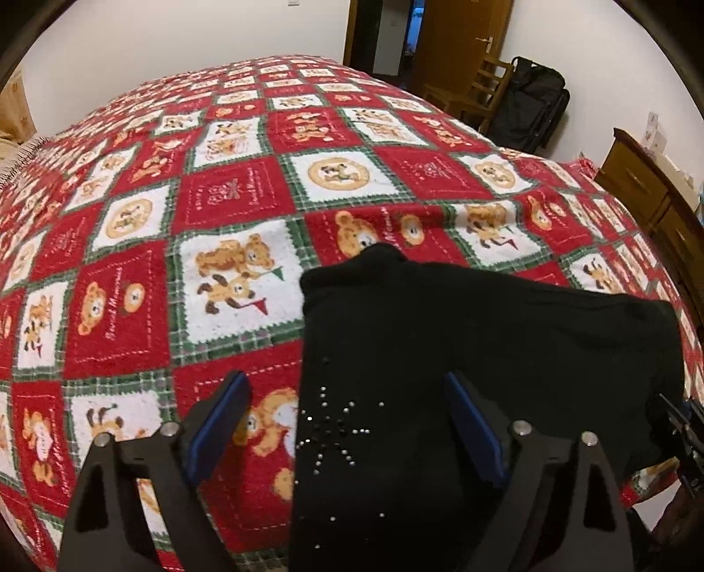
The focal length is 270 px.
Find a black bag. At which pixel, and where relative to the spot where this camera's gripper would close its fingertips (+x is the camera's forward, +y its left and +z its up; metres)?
(533,105), offset (0.859, -1.140, 1.212)

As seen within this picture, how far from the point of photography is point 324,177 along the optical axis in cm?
20.7

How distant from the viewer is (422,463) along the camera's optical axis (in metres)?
0.087

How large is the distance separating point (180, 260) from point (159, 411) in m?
0.094

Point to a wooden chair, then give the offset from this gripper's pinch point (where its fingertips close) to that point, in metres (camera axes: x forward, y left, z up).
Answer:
[475,94], offset (1.230, -0.963, 1.536)

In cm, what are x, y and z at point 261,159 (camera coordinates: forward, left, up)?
(22.2, 7.9, 13.4)

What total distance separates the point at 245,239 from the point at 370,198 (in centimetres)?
9.9

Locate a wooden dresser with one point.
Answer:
[650, 193]

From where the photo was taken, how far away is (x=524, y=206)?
0.648ft

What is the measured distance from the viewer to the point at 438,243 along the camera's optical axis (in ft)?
0.572

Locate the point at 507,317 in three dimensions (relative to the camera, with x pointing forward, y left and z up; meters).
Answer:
(0.113, -0.079, -0.008)

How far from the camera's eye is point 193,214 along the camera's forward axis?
17.6cm

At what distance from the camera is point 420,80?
1835 millimetres

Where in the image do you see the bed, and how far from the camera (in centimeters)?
[273,185], 19.8 centimeters

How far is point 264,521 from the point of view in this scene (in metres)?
0.084

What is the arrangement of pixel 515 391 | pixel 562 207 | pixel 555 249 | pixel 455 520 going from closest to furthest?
1. pixel 455 520
2. pixel 515 391
3. pixel 555 249
4. pixel 562 207

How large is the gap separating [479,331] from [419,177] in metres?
0.166

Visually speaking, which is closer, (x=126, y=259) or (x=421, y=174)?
(x=126, y=259)

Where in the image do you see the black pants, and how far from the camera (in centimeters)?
(462, 352), 10.8 centimeters

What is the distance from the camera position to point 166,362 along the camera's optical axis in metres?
0.116

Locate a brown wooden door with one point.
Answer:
[457, 39]

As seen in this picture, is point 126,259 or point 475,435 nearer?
point 475,435

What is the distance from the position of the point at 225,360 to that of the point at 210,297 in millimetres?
40
